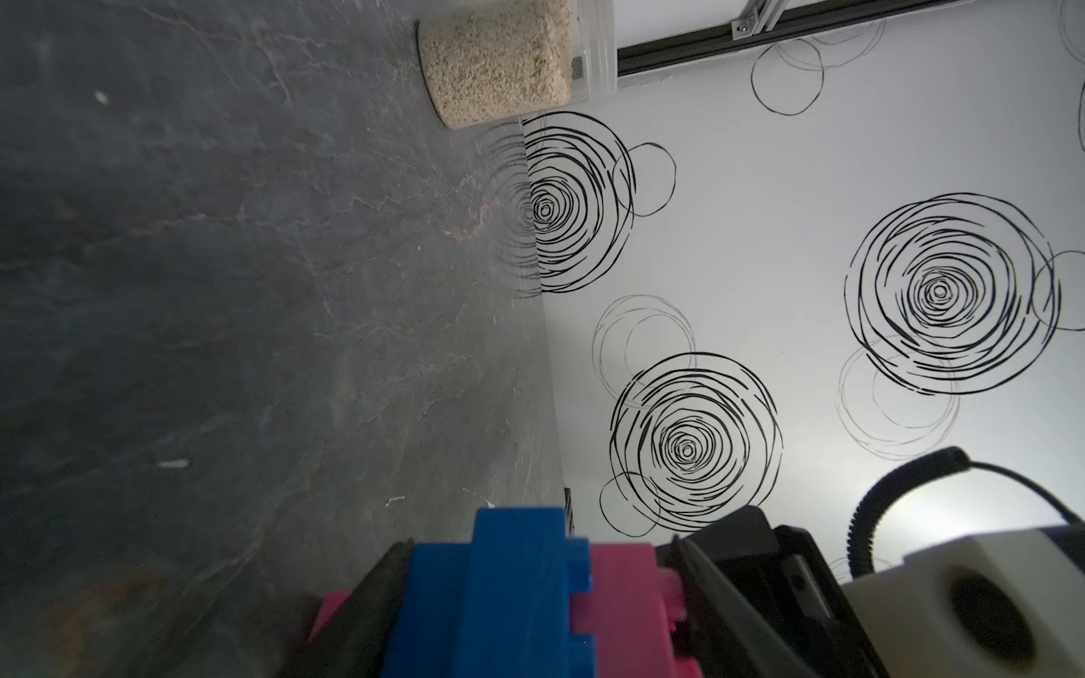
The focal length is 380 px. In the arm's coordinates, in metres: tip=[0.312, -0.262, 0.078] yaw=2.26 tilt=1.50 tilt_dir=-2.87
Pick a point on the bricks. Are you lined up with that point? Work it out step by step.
Bricks: at (516, 587)
Spot straight below the gripper: (282, 568)
Gap right in the picture ≈ -0.028 m, ignoring height (the point only appears right of the landing spot because of the viewpoint)
Gap up in the picture ≈ -0.009 m
Picture right, in the arm's axes = (cos(yaw), sin(yaw)) = (cos(2.26), sin(2.26)) = (-0.636, 0.772)
Picture up, in the arm's axes = (-sin(yaw), cos(yaw)) = (-0.772, -0.636)
Move = gap right * picture right + gap up * picture up = -0.028 * (-0.636, 0.772) + (-0.009) * (-0.772, -0.636) = (0.025, -0.016) m
Goal = tip + move = (0.312, -0.262) + (0.025, -0.016) = (0.337, -0.278) m
Distance to move = sqrt(0.025^2 + (-0.016)^2) = 0.030 m
Lined up (within 0.02 m)? 0.030 >= 0.02, so no
